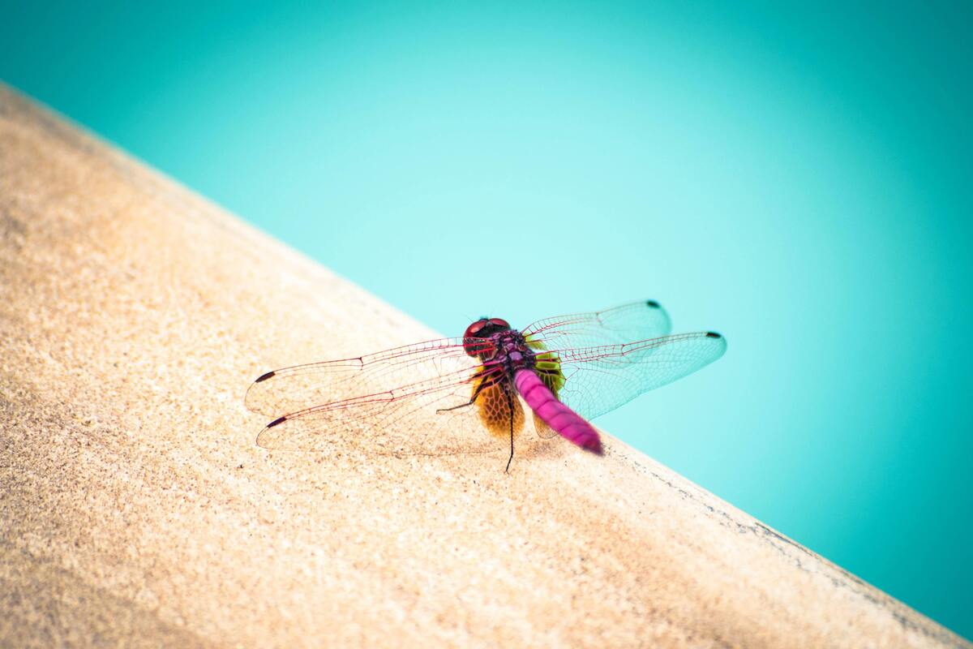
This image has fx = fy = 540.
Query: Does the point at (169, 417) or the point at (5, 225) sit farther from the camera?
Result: the point at (5, 225)
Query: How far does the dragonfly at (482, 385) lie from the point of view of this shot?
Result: 67 mm
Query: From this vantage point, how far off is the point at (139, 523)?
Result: 49 mm
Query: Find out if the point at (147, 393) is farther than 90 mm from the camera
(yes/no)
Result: no
